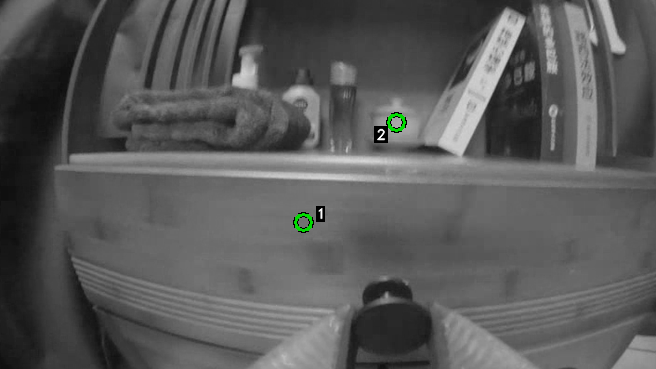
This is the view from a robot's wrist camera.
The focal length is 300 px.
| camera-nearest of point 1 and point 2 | point 1 |
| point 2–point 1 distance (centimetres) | 28.7 |
